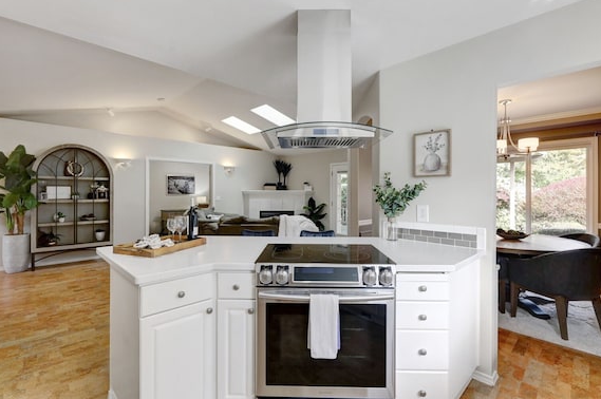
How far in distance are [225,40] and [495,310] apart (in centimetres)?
286

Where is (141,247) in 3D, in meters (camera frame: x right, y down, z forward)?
(-0.97, 0.29, 1.72)

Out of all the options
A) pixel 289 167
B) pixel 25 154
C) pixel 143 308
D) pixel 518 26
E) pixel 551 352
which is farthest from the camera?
pixel 289 167

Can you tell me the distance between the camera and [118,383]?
1631 mm

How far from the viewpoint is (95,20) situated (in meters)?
1.93

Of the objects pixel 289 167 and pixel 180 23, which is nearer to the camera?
pixel 180 23

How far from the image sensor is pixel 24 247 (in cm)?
464

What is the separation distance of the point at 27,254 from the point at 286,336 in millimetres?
5493

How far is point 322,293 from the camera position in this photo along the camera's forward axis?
1.50 meters

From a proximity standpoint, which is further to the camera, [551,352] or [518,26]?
[551,352]

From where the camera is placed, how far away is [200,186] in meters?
7.52

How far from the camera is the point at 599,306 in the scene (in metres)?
2.60

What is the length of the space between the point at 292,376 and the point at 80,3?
8.43 ft

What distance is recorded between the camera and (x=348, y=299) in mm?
1492

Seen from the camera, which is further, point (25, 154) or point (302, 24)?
point (25, 154)

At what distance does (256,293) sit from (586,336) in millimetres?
3188

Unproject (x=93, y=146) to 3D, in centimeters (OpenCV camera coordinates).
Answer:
(-415, -106, 566)

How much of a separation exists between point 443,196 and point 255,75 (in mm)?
2085

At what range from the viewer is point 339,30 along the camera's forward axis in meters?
1.91

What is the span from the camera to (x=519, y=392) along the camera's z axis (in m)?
1.89

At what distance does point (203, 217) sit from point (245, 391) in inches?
204

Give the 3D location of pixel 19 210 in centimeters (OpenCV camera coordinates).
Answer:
(-454, 18, 456)

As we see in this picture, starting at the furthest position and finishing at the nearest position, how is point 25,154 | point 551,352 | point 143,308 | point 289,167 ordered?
point 289,167, point 25,154, point 551,352, point 143,308
